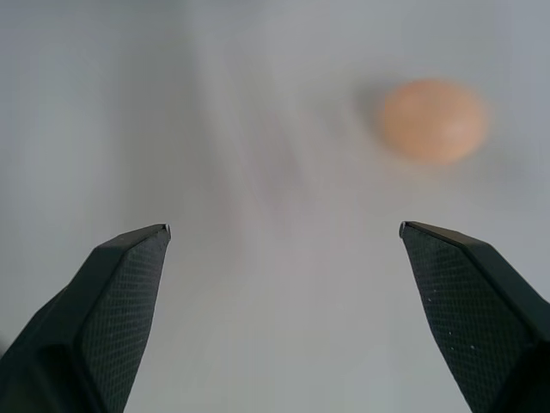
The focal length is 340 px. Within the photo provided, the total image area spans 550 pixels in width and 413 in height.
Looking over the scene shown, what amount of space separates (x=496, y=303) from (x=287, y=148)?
0.149 m

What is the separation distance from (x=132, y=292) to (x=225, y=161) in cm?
13.2

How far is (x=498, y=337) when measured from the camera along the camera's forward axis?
6.1 cm

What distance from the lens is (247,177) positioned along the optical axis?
19.3 centimetres

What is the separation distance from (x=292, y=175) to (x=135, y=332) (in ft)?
0.431

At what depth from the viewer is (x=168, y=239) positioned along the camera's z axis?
0.104 metres

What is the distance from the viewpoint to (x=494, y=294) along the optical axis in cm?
6.3

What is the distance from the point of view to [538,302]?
0.061 metres

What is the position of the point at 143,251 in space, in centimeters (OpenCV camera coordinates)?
(-3.1, 1.1, 8.2)

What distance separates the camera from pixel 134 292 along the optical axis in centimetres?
7.5

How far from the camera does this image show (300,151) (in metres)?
0.196

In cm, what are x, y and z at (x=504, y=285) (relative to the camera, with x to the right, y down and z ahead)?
(4.4, 1.5, 6.4)

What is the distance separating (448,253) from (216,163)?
0.472 ft

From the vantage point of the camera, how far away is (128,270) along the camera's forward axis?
0.237 feet

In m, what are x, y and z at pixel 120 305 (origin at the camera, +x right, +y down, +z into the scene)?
(-0.030, 0.020, 0.068)

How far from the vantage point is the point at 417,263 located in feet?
0.308

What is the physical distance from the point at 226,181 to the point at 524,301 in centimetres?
15.3
